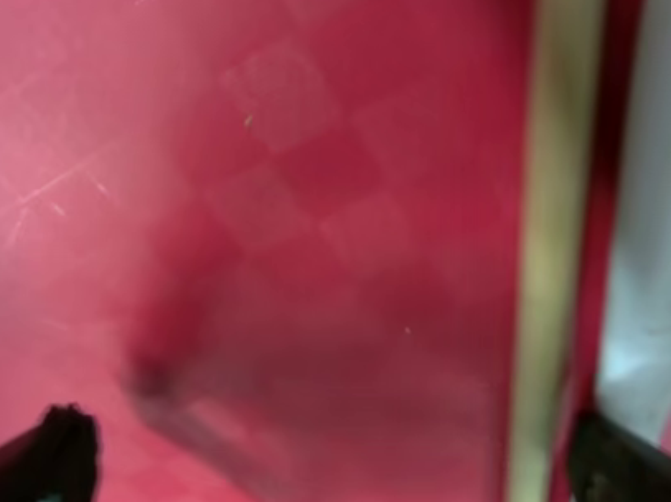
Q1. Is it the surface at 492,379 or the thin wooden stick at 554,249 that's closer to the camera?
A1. The thin wooden stick at 554,249.

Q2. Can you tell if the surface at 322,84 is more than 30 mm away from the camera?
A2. Yes.

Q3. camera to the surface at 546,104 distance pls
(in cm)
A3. 6.8 cm.

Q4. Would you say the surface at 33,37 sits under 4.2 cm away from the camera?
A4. No.

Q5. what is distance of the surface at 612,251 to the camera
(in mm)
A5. 81 mm.

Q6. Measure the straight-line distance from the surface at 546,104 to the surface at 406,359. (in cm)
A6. 5.1 cm.

